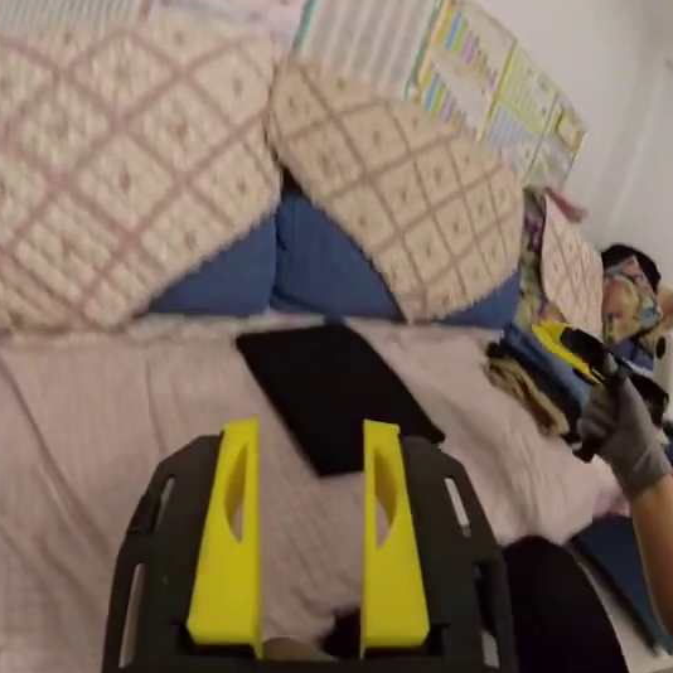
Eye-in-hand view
Any idea how far pixel x=298, y=500 is from pixel x=115, y=400?
[A] 389 millimeters [B] 834 millimeters

A

So how far away from us is pixel x=110, y=274 in this picture?
[A] 711 millimeters [B] 411 millimeters

A

Need depth of pixel x=277, y=271 from the camera.
[A] 1075 millimeters [B] 2048 millimeters

A

So is pixel x=298, y=500 further from the camera than 260 millimeters, would you say?
[A] No [B] Yes

B

From the camera's viewpoint, is pixel x=293, y=628 closer in than pixel x=66, y=437?
[A] No [B] Yes

B

Checking: how far is pixel x=538, y=489 from my camera right now?
[A] 365 millimeters [B] 786 millimeters

B

Is pixel x=115, y=400 at less than 200 millimeters from the camera?
[A] No [B] Yes

A

Pixel x=66, y=437 to pixel x=538, y=489, how far?
[A] 2270 millimeters [B] 4858 millimeters [C] 10396 millimeters [D] 1061 millimeters

D

